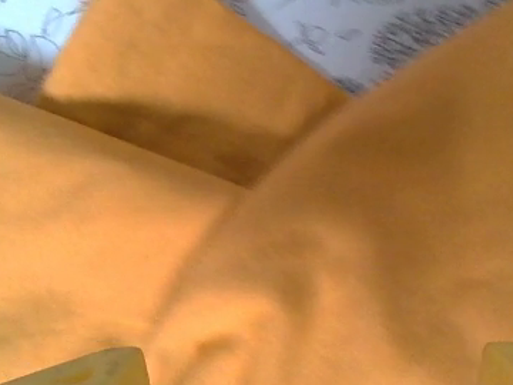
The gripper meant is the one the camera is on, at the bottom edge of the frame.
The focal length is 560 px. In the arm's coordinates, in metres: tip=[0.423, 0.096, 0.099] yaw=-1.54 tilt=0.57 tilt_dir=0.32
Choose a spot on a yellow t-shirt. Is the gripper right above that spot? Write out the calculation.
Yellow t-shirt: pixel (418, 247)
Where the gripper would land: (344, 324)
Offset right in the picture ≈ 0.019 m
Offset up in the picture ≈ 0.017 m
Picture right, in the arm's axes = (cos(yaw), sin(yaw)) = (cos(-1.54), sin(-1.54)) = (0.031, -1.000)
Picture up, in the arm's axes = (-sin(yaw), cos(yaw)) = (1.000, 0.031)
Move = offset right · picture right + offset up · picture up = 0.019 · (0.031, -1.000) + 0.017 · (1.000, 0.031) = (0.018, -0.018) m
Target = tip + move = (0.423, 0.096) + (0.018, -0.018) = (0.441, 0.078) m
Distance to move = √(0.018² + (-0.018)²) = 0.025 m
Lined up (within 0.02 m)? 0.025 ≥ 0.02, so no
